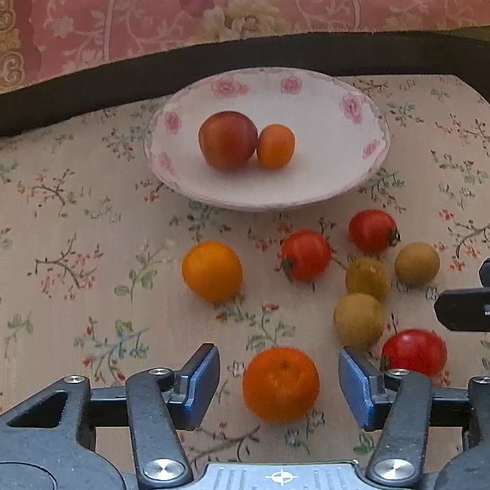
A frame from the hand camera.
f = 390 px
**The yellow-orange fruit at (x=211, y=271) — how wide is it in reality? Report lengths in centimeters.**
3.2cm

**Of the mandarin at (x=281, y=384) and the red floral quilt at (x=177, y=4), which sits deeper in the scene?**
the red floral quilt

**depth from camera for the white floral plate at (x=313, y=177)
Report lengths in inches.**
10.9in

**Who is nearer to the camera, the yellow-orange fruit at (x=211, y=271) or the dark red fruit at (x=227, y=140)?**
the yellow-orange fruit

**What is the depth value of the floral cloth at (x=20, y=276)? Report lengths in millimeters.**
226mm

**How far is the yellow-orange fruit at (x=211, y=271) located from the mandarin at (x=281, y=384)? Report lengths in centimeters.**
7.1cm

